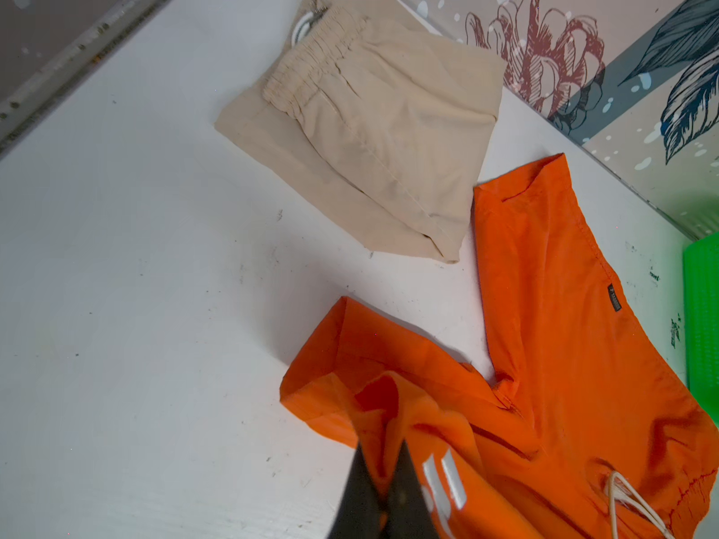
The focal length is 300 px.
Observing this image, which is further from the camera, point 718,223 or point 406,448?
point 718,223

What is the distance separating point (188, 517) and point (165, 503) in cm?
1.9

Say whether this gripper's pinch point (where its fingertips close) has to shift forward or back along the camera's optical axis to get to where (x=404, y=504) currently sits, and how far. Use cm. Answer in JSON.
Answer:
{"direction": "back", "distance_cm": 3.1}

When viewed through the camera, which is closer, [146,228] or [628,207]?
[146,228]

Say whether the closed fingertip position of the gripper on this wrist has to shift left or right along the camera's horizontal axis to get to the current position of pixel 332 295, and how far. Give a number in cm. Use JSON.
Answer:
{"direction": "left", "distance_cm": 3.0}

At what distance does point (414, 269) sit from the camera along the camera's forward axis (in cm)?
33.5

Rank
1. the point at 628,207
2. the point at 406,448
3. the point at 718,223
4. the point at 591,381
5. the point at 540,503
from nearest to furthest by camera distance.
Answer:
1. the point at 406,448
2. the point at 540,503
3. the point at 591,381
4. the point at 628,207
5. the point at 718,223

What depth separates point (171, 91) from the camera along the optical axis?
29.1 cm

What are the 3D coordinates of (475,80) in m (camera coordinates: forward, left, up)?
(0.376, -0.151, 0.229)

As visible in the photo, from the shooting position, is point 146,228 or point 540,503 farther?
point 540,503

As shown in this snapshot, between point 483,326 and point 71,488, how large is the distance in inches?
14.39

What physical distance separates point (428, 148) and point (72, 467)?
1.297 feet

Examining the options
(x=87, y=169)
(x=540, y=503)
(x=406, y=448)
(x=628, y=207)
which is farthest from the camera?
(x=628, y=207)

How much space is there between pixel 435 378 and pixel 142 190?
30.5 cm

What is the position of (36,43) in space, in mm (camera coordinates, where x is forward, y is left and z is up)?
(289, 289, 191)

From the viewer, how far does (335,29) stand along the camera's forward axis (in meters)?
0.32

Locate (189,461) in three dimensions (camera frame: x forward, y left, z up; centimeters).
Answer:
(23.3, 12.3, -13.1)

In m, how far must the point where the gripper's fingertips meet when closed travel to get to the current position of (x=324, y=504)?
0.21

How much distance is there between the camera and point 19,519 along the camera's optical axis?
0.20 meters

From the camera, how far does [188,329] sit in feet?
0.83

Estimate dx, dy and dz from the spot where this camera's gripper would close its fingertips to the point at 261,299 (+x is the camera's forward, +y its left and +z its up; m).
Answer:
(0.180, 0.091, 0.025)

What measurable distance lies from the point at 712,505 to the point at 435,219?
57.6cm

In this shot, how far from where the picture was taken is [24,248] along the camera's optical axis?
0.23m

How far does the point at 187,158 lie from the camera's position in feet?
0.93

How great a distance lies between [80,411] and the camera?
0.22 meters

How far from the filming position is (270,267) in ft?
0.93

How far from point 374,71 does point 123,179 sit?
260 mm
